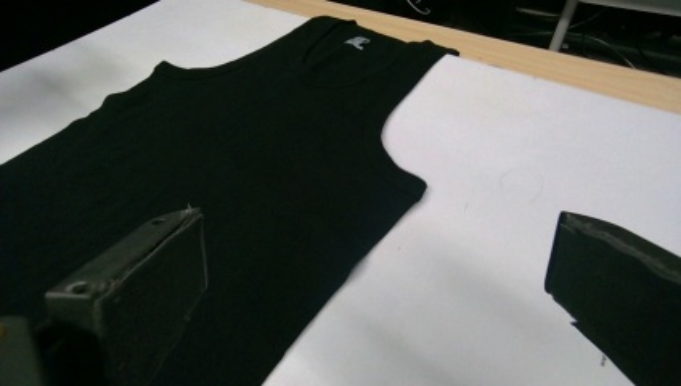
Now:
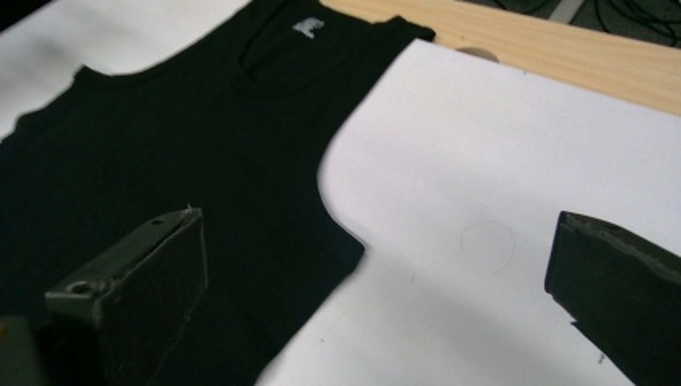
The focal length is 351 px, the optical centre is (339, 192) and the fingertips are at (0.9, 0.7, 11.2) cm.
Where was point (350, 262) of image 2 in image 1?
[416, 195]
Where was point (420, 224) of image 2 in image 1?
[467, 171]
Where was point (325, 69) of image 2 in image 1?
[376, 70]
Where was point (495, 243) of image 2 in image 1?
[527, 184]
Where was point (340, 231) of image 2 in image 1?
[406, 175]
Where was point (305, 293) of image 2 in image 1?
[382, 215]
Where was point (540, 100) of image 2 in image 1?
[549, 95]
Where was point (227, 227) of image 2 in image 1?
[308, 172]
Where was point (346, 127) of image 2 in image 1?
[399, 109]
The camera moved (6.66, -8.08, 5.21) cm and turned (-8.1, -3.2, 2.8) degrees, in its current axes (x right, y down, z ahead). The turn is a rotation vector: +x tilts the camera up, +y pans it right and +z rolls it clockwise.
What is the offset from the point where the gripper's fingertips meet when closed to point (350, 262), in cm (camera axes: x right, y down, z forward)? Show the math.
Same point in image 1: (416, 195)
Lens distortion: small
Without the rotation = (416, 195) rotated by (8.1, 3.2, -2.8) degrees = (437, 140)
Shift in y = 140 - 262 = -122 px
Pixels from centre = 140 - 192 = -52 px
Depth = (focal length · move down - pixels from centre · move ahead) / shift = (351 · (-8.08) - (-52) · 5.21) / (-122) = (-2836.08 - (-270.92)) / (-122) = -2565.16 / (-122) = 21.0 cm
Right of the camera = (x - centre x) · depth / focal length = (350 - 339) · 21.0 / 351 = 0.7 cm
Down from the camera = (y - centre y) · depth / focal length = (262 - 192) · 21.0 / 351 = 4.2 cm
Offset = (right, down, depth) - fingertips = (0.7, 4.2, 21.0) - (0.9, 0.7, 11.2) = (-0.2, 3.5, 9.8) cm
Would the fingertips close on that exact spot? no
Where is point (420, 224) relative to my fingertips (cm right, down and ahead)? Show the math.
Same point in image 1: (467, 171)
Lens distortion: small
Without the rotation = (467, 171) rotated by (8.1, 3.2, -2.8) degrees = (490, 112)
Shift in y = 112 - 224 = -112 px
Pixels from centre = 112 - 192 = -80 px
Depth = (focal length · move down - pixels from centre · move ahead) / shift = (351 · (-8.08) - (-80) · 5.21) / (-112) = (-2836.08 - (-416.8)) / (-112) = -2419.28 / (-112) = 21.6 cm
Right of the camera = (x - centre x) · depth / focal length = (420 - 339) · 21.6 / 351 = 5.0 cm
Down from the camera = (y - centre y) · depth / focal length = (224 - 192) · 21.6 / 351 = 2.0 cm
Offset = (right, down, depth) - fingertips = (5.0, 2.0, 21.6) - (0.9, 0.7, 11.2) = (4.1, 1.3, 10.4) cm
Would the fingertips close on that exact spot? no
